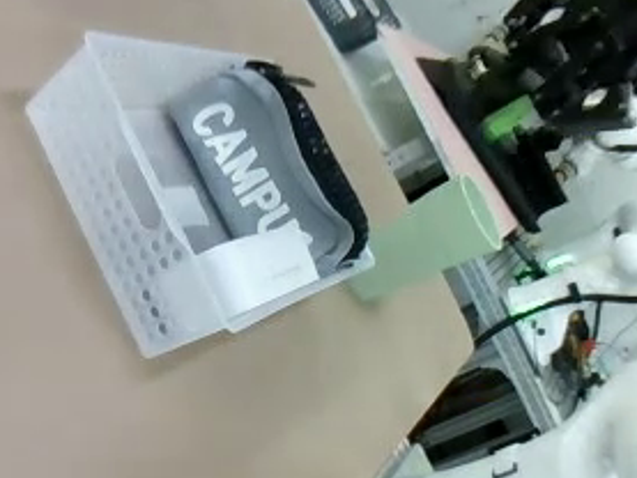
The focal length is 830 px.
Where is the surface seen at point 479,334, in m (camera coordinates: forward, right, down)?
(1.881, 0.370, 0.213)

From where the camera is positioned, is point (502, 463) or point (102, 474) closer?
point (102, 474)

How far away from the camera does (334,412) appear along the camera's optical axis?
0.724 metres

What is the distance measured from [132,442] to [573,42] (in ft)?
1.319

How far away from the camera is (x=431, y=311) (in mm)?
1054

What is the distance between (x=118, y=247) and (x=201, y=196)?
176 mm

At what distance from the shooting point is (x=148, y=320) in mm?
525

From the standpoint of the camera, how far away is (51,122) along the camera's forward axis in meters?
0.533

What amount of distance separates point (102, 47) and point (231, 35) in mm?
400

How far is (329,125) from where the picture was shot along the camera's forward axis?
1.048 metres

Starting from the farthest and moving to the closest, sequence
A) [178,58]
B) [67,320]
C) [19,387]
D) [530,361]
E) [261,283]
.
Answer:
[530,361]
[178,58]
[261,283]
[67,320]
[19,387]

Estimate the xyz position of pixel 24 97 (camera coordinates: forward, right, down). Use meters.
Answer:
(0.551, -0.202, -0.102)

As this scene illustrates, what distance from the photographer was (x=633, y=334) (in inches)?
117.05

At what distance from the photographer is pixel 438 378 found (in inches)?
38.19

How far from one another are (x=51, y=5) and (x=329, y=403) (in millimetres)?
414

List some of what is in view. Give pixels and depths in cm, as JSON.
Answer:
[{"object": "basket", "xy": [116, 219], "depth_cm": 52.1}]

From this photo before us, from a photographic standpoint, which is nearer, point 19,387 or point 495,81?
point 19,387

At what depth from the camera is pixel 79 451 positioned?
44.5 centimetres
